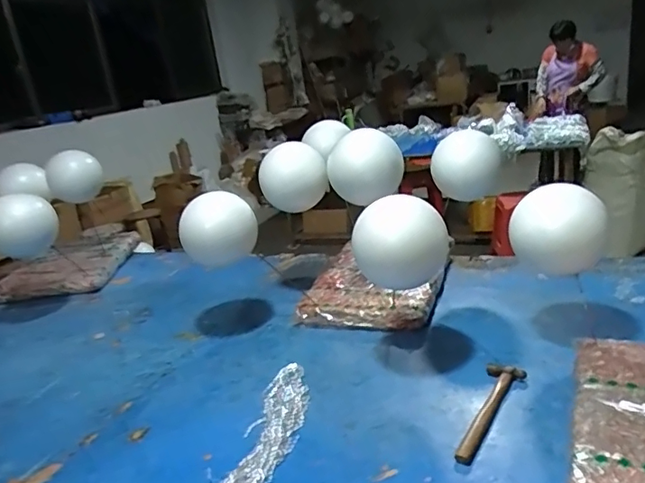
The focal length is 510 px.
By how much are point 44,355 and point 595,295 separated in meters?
1.561

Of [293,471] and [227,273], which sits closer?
[293,471]

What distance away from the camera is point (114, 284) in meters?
1.987

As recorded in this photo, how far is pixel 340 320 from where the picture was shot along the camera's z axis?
1.352 metres

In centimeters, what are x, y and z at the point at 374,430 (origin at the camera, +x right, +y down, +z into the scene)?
(9.9, 35.6, 95.8)

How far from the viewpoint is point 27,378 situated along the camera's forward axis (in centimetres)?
143.1

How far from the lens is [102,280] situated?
2003 mm

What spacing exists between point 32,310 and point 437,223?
5.352ft

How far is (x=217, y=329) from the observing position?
1498 mm

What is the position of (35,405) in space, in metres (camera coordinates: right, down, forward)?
(-0.708, 0.404, 1.256)

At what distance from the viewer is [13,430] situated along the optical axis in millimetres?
1161

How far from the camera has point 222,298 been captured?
5.378ft

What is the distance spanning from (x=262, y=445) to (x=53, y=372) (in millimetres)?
758

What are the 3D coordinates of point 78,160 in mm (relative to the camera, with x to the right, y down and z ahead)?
(-1154, -383, 2411)

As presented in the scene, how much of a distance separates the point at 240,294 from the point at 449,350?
75.0 cm

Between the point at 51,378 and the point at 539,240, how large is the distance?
50.74 inches

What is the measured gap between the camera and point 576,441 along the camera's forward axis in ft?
2.634

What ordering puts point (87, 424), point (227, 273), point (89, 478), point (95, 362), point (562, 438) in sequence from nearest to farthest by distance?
point (562, 438)
point (89, 478)
point (87, 424)
point (95, 362)
point (227, 273)

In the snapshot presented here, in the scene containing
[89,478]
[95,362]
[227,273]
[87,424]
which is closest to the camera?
[89,478]

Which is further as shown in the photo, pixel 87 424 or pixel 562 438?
pixel 87 424

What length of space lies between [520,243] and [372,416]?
0.521 meters

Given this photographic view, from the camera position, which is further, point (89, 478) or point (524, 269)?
point (524, 269)

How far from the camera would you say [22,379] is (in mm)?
1431
